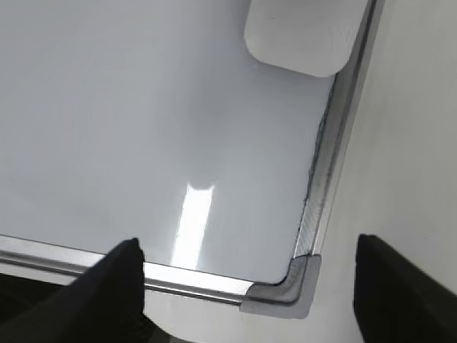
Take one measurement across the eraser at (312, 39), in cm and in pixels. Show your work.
Physical size ≈ 6.5 cm
Edges: (244, 39), (355, 39)
Apparent size = 355 - 244 = 111 px
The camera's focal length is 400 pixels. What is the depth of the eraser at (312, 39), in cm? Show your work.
Depth = focal length * physical size / apparent size = 400 * 6.5 / 111 = 23.4 cm
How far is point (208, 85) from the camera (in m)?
0.254
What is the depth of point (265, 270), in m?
0.267
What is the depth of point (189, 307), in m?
0.276
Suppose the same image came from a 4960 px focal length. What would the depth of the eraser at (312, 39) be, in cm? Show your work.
Depth = focal length * physical size / apparent size = 4960 * 6.5 / 111 = 290.5 cm
